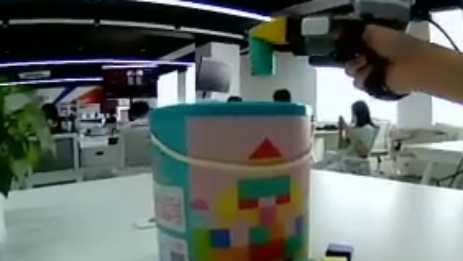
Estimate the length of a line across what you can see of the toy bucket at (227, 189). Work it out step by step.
Actual span ≈ 17.6 cm
Opposite edges: (154, 199), (309, 191)
Span in pixels = sqrt((309 - 154)^2 + (199 - 191)^2) = 155 px
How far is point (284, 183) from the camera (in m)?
0.361
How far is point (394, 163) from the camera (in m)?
4.176
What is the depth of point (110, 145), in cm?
300.1
